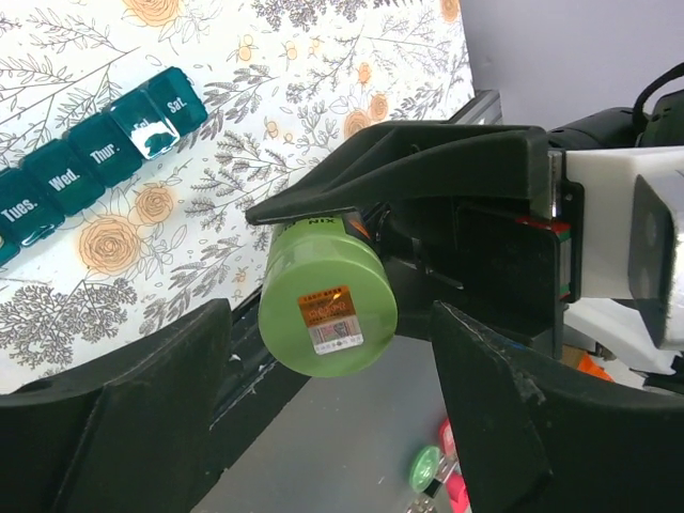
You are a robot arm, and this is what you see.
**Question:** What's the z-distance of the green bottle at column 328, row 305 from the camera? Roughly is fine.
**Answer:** around 15 cm

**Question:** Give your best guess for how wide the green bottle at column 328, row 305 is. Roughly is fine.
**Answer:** around 5 cm

